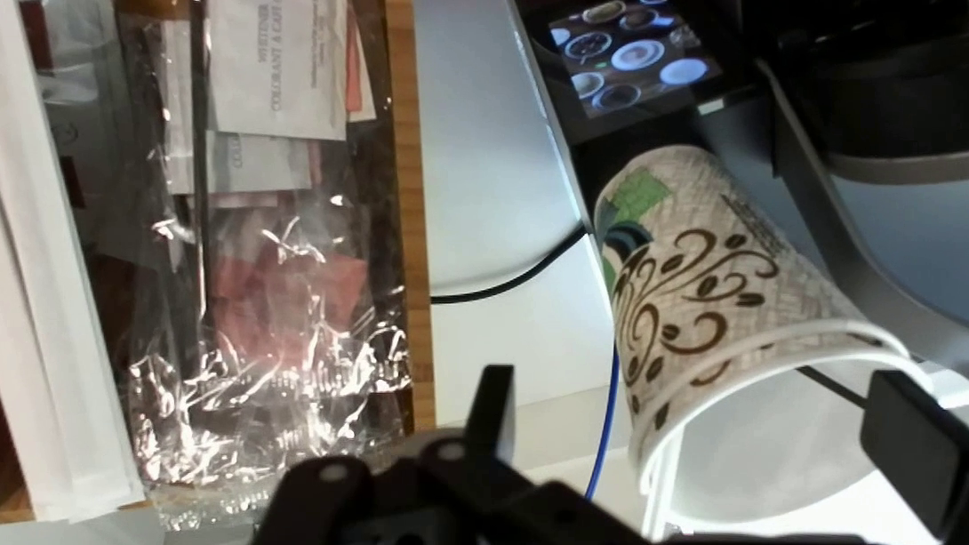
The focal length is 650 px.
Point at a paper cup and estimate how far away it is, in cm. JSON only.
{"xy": [737, 325], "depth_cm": 17.6}
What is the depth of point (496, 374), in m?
0.147
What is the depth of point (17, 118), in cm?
19.3
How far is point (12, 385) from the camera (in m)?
0.201
